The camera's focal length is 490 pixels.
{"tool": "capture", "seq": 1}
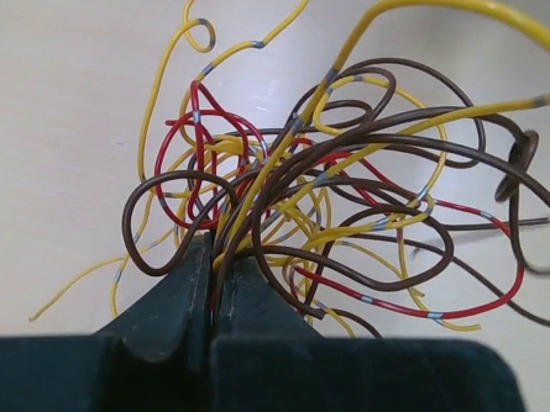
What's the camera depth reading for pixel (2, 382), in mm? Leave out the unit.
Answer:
31
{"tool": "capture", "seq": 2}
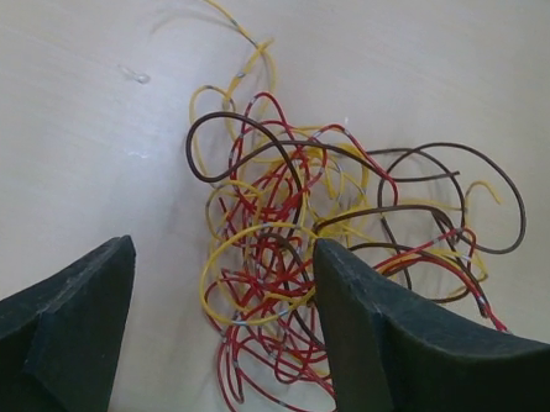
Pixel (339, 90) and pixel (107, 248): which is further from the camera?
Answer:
pixel (339, 90)
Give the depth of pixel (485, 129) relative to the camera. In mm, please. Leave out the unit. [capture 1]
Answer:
271
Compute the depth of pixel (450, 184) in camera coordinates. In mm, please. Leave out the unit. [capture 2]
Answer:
260
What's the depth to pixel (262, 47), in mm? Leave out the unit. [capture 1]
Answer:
271
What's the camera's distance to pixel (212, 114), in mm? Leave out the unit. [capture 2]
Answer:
228
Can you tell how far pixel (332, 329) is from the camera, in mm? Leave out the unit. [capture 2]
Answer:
119
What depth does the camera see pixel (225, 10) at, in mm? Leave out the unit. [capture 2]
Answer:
240
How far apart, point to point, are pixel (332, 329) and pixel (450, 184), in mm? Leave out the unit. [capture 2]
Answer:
167
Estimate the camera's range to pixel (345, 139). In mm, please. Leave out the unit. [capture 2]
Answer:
247
